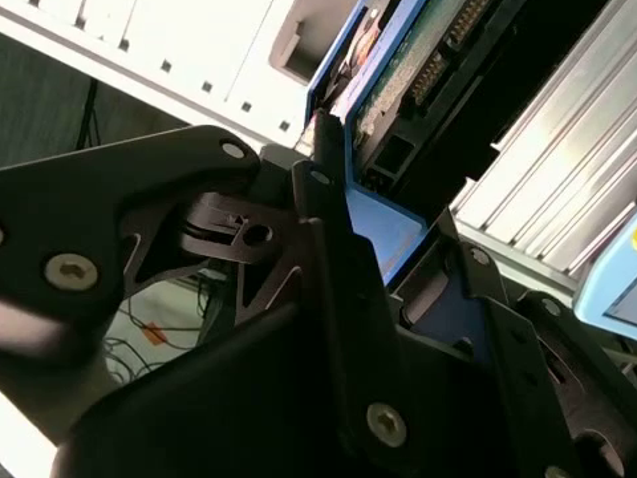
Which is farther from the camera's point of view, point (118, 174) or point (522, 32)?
point (522, 32)

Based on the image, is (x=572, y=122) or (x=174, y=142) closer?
(x=174, y=142)

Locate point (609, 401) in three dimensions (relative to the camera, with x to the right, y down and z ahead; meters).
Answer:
(0.057, 0.032, 0.102)

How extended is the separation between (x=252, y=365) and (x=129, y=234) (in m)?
0.03

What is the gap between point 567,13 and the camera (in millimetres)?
108

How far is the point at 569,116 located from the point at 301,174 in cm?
45.6

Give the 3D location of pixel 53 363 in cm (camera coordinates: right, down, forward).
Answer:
(-3.4, 1.6, 6.9)

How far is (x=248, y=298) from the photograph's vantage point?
4.30 inches

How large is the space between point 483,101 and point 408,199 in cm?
3.1

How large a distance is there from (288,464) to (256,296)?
0.05 m

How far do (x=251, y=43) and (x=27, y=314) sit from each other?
43.4 centimetres

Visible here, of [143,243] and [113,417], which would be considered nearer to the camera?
[113,417]

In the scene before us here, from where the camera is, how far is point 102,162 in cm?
8.9

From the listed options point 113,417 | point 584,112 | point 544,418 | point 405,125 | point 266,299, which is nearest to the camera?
point 113,417

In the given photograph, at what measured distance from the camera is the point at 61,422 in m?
0.07

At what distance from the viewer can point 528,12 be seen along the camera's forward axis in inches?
4.29

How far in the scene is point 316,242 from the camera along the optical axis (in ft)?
0.30

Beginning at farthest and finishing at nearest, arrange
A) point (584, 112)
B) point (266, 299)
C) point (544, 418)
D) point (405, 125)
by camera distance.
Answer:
point (584, 112) > point (405, 125) > point (266, 299) > point (544, 418)

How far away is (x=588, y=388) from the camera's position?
107 millimetres

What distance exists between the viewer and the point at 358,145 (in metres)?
0.14

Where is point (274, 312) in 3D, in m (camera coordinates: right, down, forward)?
(-0.007, 0.012, 0.084)

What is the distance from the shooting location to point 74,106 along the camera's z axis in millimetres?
1363

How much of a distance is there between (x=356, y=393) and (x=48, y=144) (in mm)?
1571
